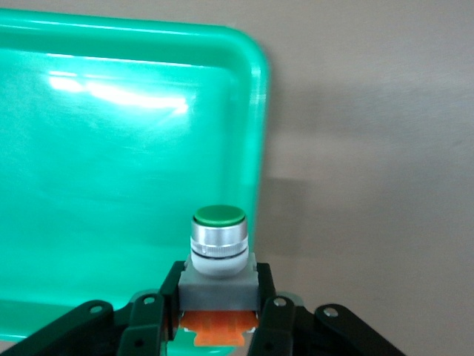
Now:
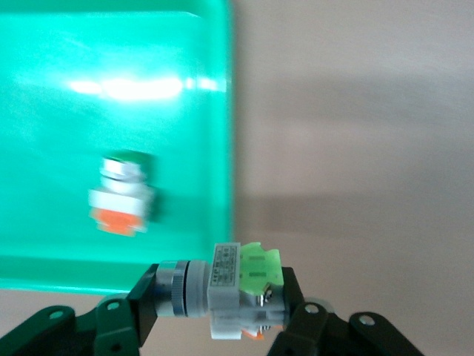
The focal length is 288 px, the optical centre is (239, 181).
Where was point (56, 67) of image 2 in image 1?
[69, 108]
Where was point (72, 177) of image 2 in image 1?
[75, 221]
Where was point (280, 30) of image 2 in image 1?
[311, 93]
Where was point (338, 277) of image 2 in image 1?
hidden
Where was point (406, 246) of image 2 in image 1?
[414, 309]
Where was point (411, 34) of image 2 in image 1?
[438, 109]
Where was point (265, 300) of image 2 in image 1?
moved
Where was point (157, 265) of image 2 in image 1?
on the gripper
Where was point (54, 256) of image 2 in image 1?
[44, 301]
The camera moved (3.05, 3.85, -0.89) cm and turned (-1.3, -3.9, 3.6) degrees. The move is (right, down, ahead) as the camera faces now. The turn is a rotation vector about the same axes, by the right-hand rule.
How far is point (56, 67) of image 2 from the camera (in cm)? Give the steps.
Same point in image 1: (69, 108)
Lens distortion: small
Corrected for the turn = (69, 108) rotated by (1.3, 3.9, -3.6) degrees = (89, 114)
Disparity in y = 114 - 67 = 47 px
Pixels from centre = 114 - 181 = -67 px
Depth = (focal length · move down - pixels from centre · move ahead) / disparity = (288 · 3.85 - (-67) · (-0.89)) / 47 = (1108.8 - 59.63) / 47 = 1049.17 / 47 = 22.3 cm
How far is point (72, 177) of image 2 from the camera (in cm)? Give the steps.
Same point in image 1: (75, 221)
Lens distortion: small
Corrected for the turn = (75, 221) rotated by (1.3, 3.9, -3.6) degrees = (103, 222)
Disparity in y = 222 - 177 = 45 px
Pixels from centre = 222 - 181 = 41 px
Depth = (focal length · move down - pixels from centre · move ahead) / disparity = (288 · 3.85 - 41 · (-0.89)) / 45 = (1108.8 - (-36.49)) / 45 = 1145.29 / 45 = 25.5 cm
